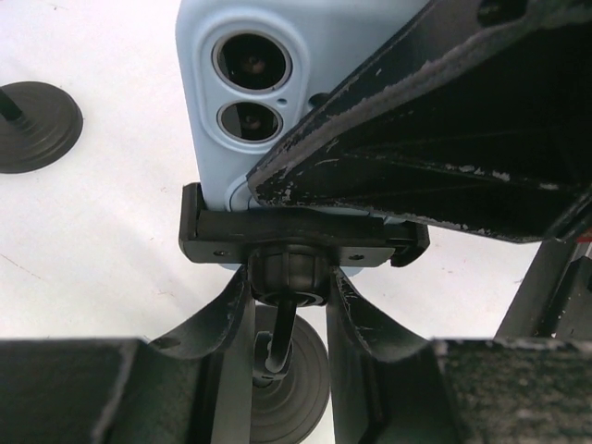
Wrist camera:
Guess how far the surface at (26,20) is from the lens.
0.450 meters

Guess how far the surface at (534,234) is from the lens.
0.090 meters

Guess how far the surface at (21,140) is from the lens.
0.357 meters

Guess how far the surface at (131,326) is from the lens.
0.304 meters

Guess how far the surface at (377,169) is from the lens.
0.090 meters

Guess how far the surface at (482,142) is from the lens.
0.075 meters

